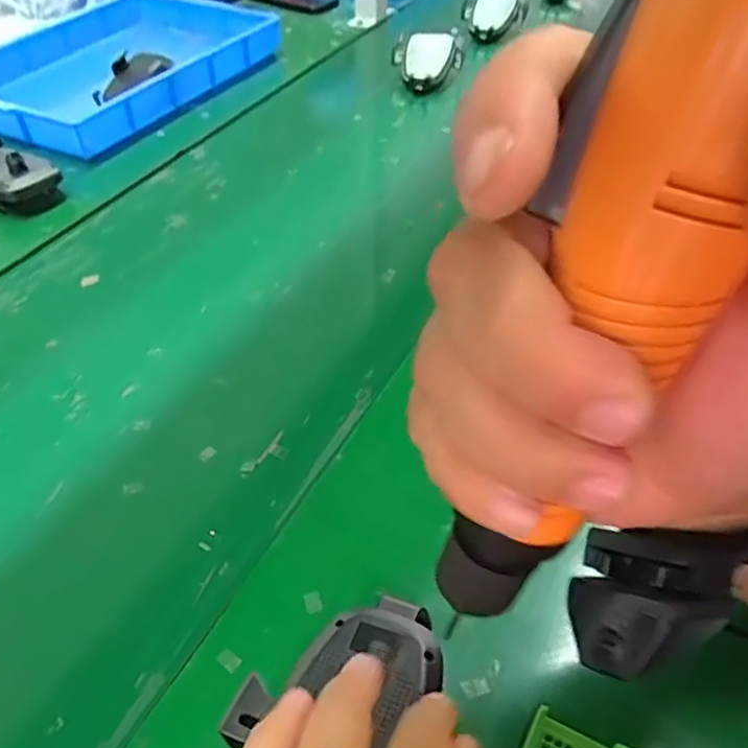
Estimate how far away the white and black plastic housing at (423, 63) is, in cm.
81.8
